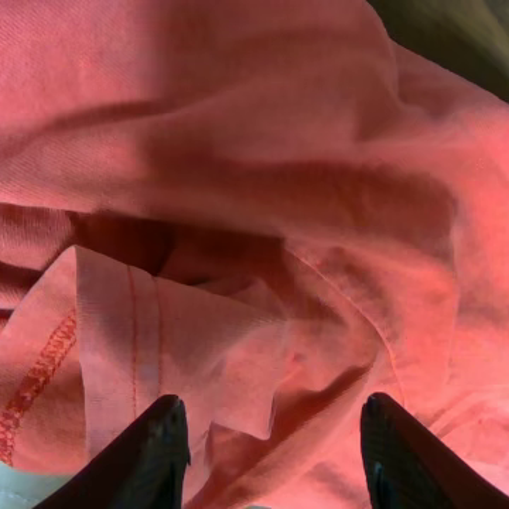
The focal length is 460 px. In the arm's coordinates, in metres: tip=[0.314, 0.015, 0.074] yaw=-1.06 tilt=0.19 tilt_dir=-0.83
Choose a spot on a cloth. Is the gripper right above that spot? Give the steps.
Cloth: at (178, 197)
Going straight down, the gripper lands at: (238, 289)
Error right in the image ≈ -0.017 m
Error up in the image ≈ 0.029 m
Image right, in the arm's axes = (cos(yaw), sin(yaw)) = (cos(-1.06), sin(-1.06)) = (0.489, -0.872)
Image up, in the arm's axes = (-sin(yaw), cos(yaw)) = (0.872, 0.489)
Move = error right * image right + error up * image up = -0.017 * (0.489, -0.872) + 0.029 * (0.872, 0.489) = (0.017, 0.029) m
Target = tip + move = (0.314, 0.015) + (0.017, 0.029) = (0.331, 0.044) m
Length of the move = sqrt(0.017^2 + 0.029^2) = 0.034 m
Lined up (within 0.02 m)? 0.034 >= 0.02, so no
